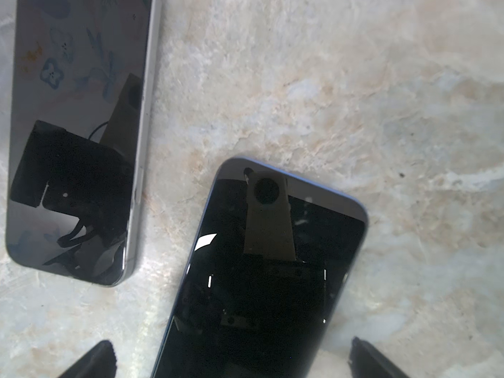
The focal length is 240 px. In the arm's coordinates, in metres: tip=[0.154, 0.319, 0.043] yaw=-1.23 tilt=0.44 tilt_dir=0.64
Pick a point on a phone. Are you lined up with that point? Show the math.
Phone: pixel (281, 233)
Where the gripper would land: (237, 324)
Gap right in the image ≈ 0.020 m
Gap up in the image ≈ 0.043 m
Image right, in the arm's axes = (cos(yaw), sin(yaw)) = (cos(-1.23), sin(-1.23)) = (0.334, -0.942)
Image up, in the arm's axes = (-sin(yaw), cos(yaw)) = (0.942, 0.334)
Move = gap right × image right + gap up × image up = 0.020 × (0.334, -0.942) + 0.043 × (0.942, 0.334) = (0.047, -0.004) m
Target = tip + move = (0.154, 0.319) + (0.047, -0.004) = (0.201, 0.315) m
Length of the move = √(0.047² + (-0.004)²) = 0.047 m
Lined up (within 0.02 m)? 0.047 ≥ 0.02, so no
